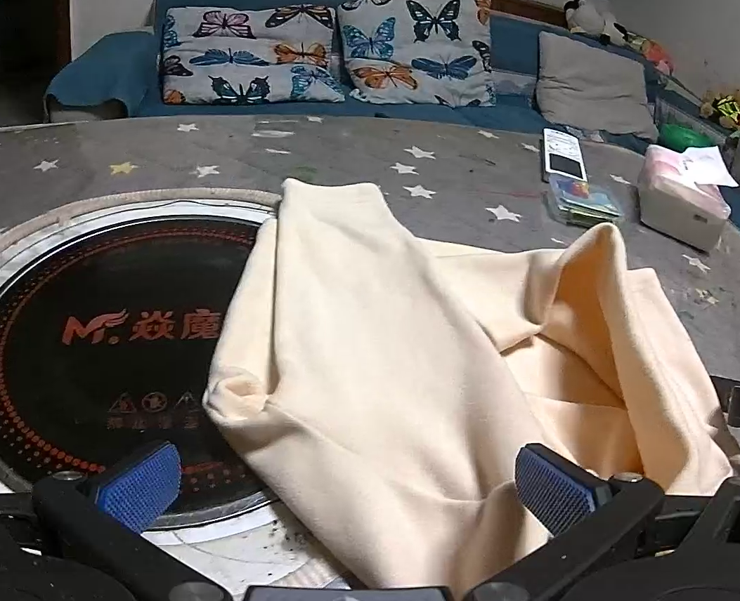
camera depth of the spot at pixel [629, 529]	7.5 cm.
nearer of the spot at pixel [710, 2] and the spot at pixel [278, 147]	The spot at pixel [278, 147].
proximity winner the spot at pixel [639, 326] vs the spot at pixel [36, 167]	The spot at pixel [639, 326].
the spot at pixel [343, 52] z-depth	180.3 cm.
